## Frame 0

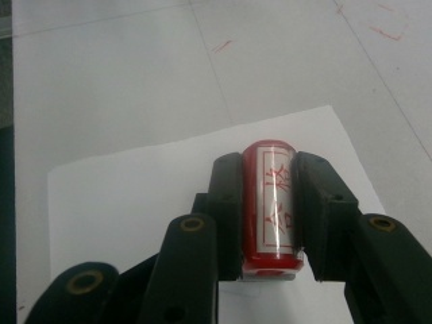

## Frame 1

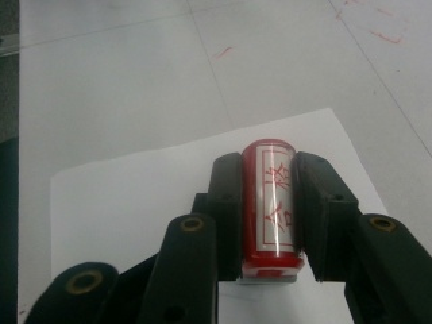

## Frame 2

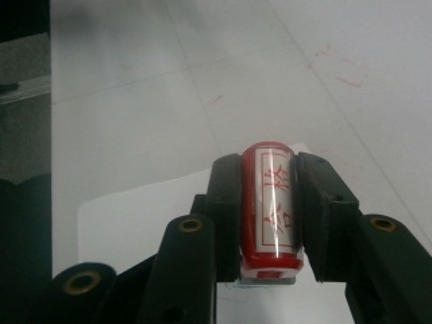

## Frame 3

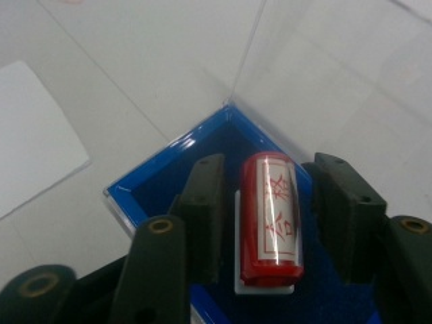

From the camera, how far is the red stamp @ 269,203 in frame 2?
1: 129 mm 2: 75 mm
2

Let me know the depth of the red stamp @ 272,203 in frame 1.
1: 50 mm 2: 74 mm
2

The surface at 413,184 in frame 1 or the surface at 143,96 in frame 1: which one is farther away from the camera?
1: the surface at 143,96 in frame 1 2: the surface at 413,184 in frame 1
1

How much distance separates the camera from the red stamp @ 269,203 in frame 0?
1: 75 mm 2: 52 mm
1

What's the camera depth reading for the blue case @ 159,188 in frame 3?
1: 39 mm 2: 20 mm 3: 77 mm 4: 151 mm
4

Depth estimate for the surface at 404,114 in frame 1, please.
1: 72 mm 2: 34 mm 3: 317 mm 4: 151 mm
4

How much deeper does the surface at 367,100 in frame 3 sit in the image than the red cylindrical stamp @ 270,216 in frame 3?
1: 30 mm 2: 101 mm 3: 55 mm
2

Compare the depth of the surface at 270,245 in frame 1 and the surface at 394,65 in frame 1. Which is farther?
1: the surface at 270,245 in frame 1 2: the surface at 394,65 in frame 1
2

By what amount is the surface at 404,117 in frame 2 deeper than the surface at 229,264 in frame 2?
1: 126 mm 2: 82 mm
1

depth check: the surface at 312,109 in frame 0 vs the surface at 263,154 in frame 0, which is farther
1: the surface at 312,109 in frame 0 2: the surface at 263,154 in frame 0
1

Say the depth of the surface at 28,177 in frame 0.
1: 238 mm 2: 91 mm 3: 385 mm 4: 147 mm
4

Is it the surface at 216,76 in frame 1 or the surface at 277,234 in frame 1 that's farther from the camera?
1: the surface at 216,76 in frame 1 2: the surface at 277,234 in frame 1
1

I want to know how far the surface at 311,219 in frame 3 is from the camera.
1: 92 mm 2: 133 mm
2

